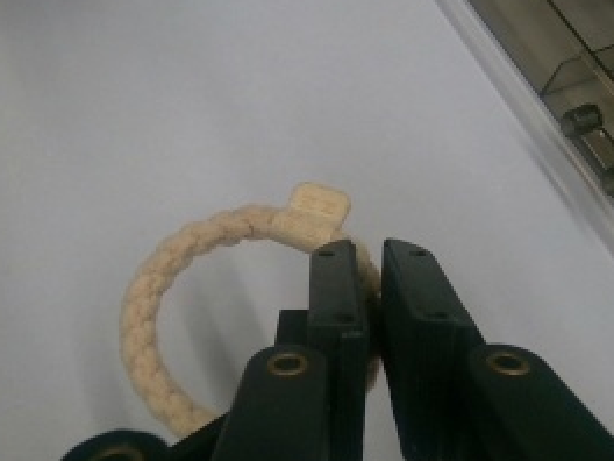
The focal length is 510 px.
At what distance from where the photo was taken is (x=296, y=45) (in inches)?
8.07

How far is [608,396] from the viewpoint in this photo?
15.2 centimetres

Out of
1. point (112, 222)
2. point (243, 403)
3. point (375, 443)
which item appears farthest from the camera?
point (112, 222)

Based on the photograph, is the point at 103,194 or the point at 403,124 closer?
the point at 103,194

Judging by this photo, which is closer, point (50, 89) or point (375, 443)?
point (375, 443)

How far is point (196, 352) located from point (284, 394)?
0.094 meters

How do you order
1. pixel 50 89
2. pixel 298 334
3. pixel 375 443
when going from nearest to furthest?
1. pixel 298 334
2. pixel 375 443
3. pixel 50 89

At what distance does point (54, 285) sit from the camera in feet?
0.505

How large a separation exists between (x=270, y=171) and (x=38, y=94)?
0.089 metres

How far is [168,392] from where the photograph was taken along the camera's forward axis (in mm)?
87

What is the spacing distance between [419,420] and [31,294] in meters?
0.127

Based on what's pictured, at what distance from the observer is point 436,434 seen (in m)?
0.074

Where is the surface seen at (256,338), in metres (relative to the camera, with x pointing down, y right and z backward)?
(0.032, -0.015, -0.151)

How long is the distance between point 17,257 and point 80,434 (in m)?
0.059

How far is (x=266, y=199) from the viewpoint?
0.567 feet

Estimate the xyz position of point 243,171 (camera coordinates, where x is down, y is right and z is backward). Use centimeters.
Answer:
(-2.0, -2.2, -17.7)

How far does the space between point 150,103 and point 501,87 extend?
13.7cm

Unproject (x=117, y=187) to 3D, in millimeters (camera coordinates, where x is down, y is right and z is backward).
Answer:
(-14, -63, -170)

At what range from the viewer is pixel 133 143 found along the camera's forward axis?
178 mm

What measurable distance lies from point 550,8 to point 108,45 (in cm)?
18.5

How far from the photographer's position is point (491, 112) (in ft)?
0.651

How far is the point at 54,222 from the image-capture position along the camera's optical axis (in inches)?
6.42

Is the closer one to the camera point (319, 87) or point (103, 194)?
point (103, 194)
